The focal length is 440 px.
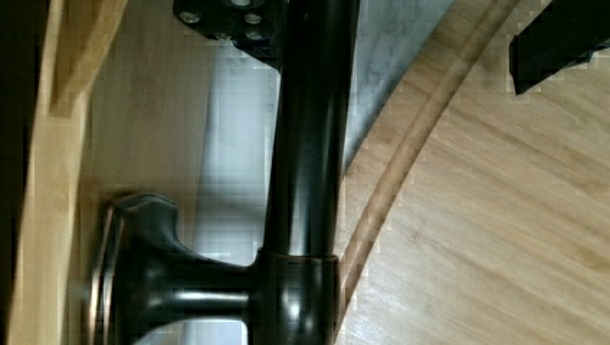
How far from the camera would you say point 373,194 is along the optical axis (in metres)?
0.201

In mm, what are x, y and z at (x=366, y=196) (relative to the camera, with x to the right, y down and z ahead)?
(25, 13, 201)

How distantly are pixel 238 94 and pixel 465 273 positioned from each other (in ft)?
0.448

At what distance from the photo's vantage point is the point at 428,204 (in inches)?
7.87

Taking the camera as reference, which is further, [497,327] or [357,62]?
[357,62]

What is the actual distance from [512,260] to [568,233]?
2.8 centimetres

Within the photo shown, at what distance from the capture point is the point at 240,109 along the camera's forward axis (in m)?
0.221

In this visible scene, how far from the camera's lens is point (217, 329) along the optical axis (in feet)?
0.695

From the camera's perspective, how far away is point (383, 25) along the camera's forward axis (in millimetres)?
219

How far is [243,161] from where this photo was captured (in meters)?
0.220

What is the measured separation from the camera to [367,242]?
7.89 inches

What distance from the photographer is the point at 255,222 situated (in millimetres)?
218

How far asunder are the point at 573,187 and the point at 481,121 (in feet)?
0.163

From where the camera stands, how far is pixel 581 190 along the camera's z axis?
198 mm

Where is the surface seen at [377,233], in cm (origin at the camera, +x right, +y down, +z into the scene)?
(3.0, 3.0, 20.0)

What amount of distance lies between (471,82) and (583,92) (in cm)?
5.0

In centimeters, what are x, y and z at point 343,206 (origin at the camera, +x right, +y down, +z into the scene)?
(1.4, 1.7, 20.1)

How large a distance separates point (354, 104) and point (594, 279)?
0.134m

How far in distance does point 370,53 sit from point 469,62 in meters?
0.047
